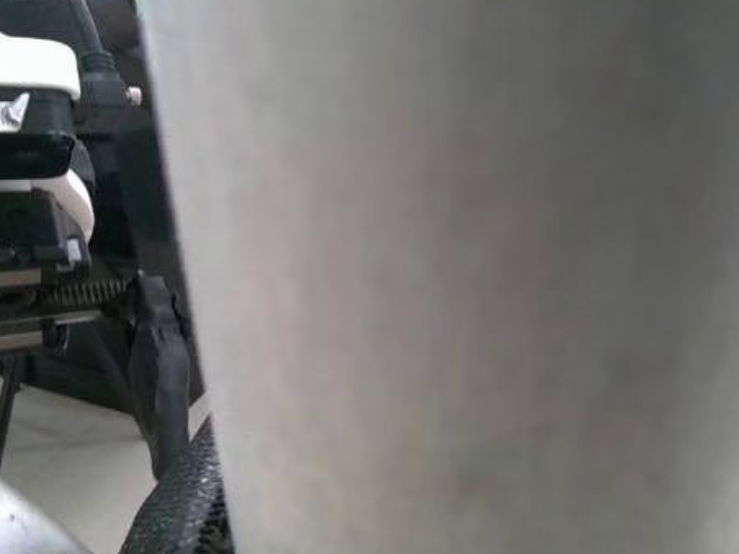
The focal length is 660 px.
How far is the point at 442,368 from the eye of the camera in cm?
4.9

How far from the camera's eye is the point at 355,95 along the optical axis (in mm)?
44

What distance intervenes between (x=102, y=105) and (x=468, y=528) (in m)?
0.18

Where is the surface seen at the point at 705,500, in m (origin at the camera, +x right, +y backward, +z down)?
(0.027, -0.053, 0.018)

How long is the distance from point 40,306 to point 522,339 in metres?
0.19

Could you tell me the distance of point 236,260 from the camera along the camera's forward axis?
5.3cm

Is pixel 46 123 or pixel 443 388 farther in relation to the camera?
pixel 46 123

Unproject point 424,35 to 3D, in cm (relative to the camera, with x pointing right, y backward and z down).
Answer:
(0.3, -4.2, -1.5)

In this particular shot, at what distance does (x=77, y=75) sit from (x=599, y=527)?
0.18 meters

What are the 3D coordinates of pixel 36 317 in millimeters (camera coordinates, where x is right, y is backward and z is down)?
(-101, -203, 12)

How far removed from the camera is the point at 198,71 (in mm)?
48

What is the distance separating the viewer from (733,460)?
0.05m

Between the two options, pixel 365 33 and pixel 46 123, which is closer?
pixel 365 33

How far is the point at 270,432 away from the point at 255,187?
0.02 meters

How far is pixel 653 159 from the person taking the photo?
1.67 inches

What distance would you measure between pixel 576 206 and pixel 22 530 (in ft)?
1.15

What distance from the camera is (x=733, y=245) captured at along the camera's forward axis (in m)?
0.04

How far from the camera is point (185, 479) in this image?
70 millimetres

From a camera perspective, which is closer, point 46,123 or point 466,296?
point 466,296

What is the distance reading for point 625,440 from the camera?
5.0 centimetres

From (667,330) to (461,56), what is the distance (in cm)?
2.4
